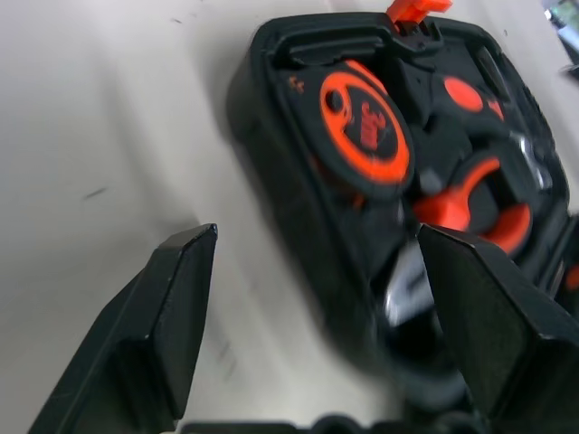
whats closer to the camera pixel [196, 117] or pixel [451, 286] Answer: pixel [451, 286]
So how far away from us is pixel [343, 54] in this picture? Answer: around 5.8 in
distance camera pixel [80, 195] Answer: around 3.7 in
